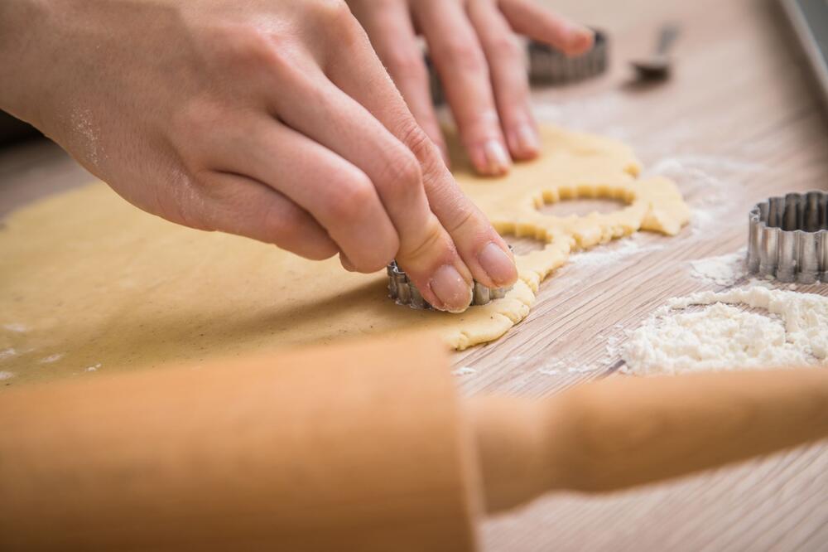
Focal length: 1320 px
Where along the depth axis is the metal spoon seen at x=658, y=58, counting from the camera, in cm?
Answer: around 105.3 centimetres
